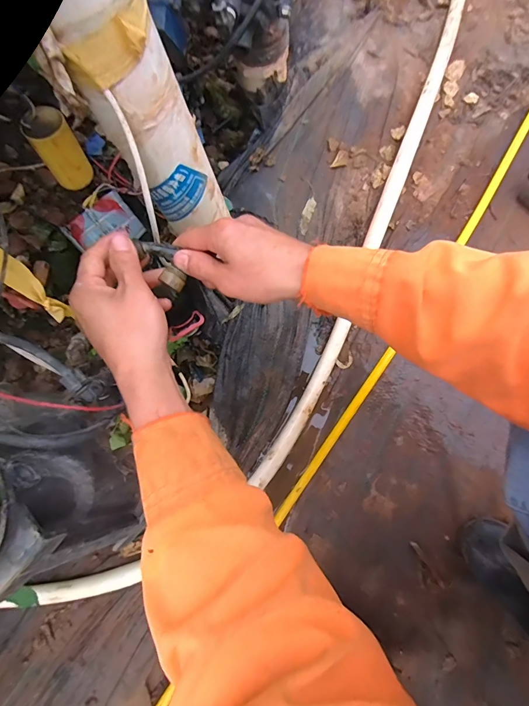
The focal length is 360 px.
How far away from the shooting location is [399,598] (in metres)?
0.554

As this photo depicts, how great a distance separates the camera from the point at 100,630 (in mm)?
563

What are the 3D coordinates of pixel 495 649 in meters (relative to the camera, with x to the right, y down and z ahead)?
(0.349, 0.448, 0.549)

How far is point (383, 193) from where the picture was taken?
65.2cm

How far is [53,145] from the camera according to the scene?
0.342m

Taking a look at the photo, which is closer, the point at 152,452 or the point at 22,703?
the point at 152,452

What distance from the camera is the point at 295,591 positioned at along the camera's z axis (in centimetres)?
22.2

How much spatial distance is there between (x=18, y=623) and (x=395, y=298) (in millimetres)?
761

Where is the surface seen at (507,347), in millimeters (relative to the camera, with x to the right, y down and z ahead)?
(149, -3, 223)

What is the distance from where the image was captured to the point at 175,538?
23.4 cm

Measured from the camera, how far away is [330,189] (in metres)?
0.664

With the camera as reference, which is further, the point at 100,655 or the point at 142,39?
the point at 100,655

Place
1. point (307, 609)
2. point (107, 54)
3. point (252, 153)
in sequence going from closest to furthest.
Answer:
point (307, 609) < point (107, 54) < point (252, 153)

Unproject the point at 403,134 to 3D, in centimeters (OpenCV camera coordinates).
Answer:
(25.9, -40.7, 67.8)

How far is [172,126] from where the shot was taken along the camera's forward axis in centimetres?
31.0

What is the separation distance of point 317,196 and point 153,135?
406mm

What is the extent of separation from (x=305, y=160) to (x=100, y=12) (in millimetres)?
483

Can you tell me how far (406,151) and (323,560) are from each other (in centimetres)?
71.8

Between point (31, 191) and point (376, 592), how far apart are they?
78.1 cm

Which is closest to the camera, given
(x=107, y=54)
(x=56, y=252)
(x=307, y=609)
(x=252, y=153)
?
(x=307, y=609)

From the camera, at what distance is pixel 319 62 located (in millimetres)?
691

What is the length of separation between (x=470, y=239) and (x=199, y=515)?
65.9 centimetres

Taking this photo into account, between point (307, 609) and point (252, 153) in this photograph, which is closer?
point (307, 609)
